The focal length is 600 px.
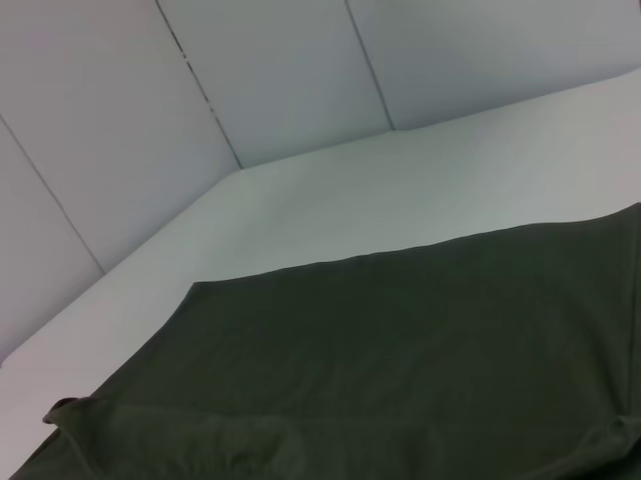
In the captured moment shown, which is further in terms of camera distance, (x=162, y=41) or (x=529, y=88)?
(x=162, y=41)

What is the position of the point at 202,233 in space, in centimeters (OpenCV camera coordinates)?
(-20.5, -1.3, 100.4)

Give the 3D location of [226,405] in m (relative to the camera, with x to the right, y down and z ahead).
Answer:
(-0.086, 0.141, 0.524)

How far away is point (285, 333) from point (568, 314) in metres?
0.264

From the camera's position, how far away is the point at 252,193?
42.71 inches

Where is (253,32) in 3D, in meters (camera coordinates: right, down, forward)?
(-0.129, -0.372, 1.085)

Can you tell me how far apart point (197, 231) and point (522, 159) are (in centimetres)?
54.8

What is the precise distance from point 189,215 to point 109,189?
0.490 ft

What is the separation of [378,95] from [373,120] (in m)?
0.049

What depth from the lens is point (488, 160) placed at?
0.766 m

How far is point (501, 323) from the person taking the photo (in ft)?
1.518

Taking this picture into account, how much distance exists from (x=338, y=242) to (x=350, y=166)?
28.1 centimetres

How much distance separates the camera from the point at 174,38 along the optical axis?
117.7 centimetres

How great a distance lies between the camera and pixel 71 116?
3.313 feet

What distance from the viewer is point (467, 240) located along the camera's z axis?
600mm

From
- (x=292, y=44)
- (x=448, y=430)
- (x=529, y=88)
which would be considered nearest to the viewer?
(x=448, y=430)

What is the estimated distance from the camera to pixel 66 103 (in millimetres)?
1004

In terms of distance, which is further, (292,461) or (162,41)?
(162,41)

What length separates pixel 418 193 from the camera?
2.506 feet

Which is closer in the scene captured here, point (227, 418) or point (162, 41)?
point (227, 418)

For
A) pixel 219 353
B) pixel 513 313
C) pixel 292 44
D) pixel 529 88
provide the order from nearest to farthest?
pixel 513 313 → pixel 219 353 → pixel 529 88 → pixel 292 44

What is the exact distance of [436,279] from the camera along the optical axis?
1.840 ft

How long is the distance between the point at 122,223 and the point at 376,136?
475 millimetres
